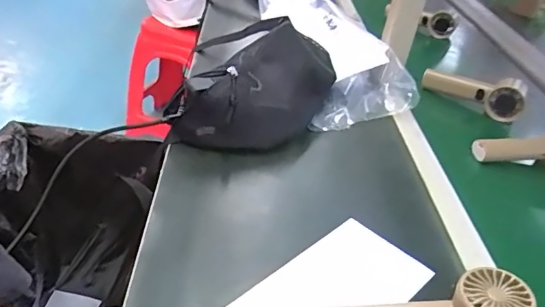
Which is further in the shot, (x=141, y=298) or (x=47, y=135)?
(x=47, y=135)

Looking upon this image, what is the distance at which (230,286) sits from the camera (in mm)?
418

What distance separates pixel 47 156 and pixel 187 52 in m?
0.757

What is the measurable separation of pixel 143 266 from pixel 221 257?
0.232 ft

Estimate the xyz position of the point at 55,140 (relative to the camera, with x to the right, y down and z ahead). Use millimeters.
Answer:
(-363, -22, 797)

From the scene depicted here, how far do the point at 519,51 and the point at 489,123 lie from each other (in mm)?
394

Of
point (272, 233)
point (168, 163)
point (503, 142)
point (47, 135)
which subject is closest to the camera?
point (272, 233)

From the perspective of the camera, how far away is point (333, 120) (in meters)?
0.668

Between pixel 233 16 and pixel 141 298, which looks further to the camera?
pixel 233 16

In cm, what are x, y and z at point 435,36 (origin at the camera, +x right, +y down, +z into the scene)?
(36.0, -25.9, 104.6)

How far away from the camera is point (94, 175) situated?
33.69 inches

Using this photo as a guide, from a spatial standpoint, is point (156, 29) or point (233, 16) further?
point (156, 29)

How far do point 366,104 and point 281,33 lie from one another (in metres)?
0.164

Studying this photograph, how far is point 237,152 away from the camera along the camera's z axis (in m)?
0.591

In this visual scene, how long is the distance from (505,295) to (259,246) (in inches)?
8.50

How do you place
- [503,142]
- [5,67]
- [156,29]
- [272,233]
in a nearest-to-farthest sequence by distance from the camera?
[272,233], [503,142], [156,29], [5,67]

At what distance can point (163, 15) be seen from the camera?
155.3cm

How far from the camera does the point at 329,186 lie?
55.0 cm

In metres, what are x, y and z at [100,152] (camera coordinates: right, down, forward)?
(-0.299, -0.002, 0.828)

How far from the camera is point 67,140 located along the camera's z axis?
0.792 metres

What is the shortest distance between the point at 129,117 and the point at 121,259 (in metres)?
0.853

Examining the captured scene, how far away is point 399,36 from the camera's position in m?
1.278

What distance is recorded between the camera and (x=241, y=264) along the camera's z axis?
442mm
